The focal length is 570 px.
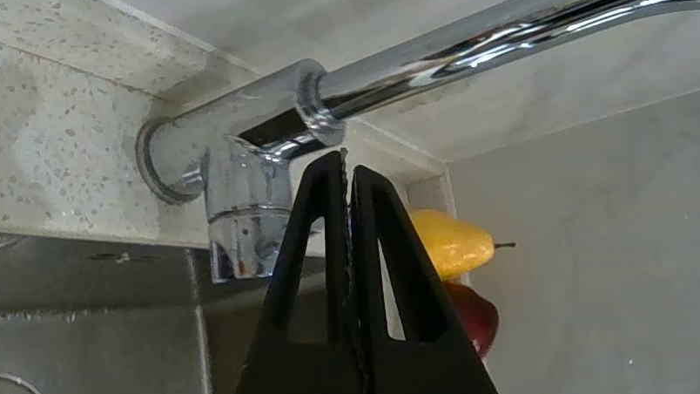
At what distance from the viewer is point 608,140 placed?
1.948 ft

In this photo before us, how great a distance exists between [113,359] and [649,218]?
1.703 ft

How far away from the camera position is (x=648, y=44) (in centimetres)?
44.1

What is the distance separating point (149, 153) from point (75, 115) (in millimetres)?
51

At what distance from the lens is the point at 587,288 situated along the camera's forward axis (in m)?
0.585

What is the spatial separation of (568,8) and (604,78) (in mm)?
284

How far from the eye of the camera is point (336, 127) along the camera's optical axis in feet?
0.959

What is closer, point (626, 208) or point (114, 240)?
point (114, 240)

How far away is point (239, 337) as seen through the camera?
0.590 metres

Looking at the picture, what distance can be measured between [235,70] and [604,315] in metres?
0.434

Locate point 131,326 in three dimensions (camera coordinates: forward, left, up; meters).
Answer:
(0.519, 0.210, -0.124)

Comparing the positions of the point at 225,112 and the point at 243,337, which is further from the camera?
the point at 243,337

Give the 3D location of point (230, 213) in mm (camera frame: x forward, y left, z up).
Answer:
(288, 63, -8)

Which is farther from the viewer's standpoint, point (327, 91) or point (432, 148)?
point (432, 148)

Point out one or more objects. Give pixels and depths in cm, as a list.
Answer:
- tap (251, 164): 29.7 cm

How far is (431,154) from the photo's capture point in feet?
2.087

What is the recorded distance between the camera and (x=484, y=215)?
0.648 m

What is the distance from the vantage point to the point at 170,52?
0.996ft
